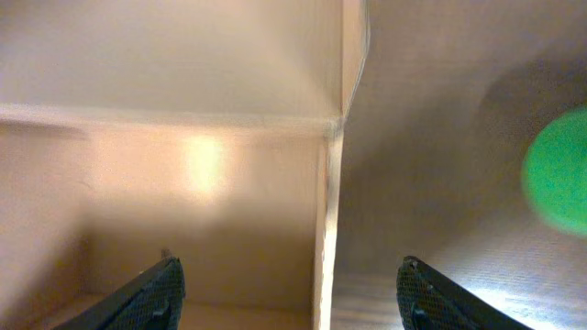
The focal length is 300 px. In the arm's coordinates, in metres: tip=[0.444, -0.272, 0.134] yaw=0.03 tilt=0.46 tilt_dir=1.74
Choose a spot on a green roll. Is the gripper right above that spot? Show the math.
Green roll: at (555, 163)
Going straight down, the gripper lands at: (305, 207)
Offset right in the image ≈ 0.165 m
Offset up in the image ≈ 0.036 m
Image right, in the arm's axes = (cos(yaw), sin(yaw)) = (cos(0.03), sin(0.03)) = (1.000, 0.030)
Image up, in the arm's axes = (-sin(yaw), cos(yaw)) = (-0.030, 1.000)
Move = offset right × image right + offset up × image up = 0.165 × (1.000, 0.030) + 0.036 × (-0.030, 1.000) = (0.164, 0.041) m
Goal = tip + move = (0.444, -0.272) + (0.164, 0.041) = (0.608, -0.231) m
Distance to move = √(0.164² + 0.041²) = 0.169 m
Lined up (within 0.02 m)? 0.169 ≥ 0.02, so no
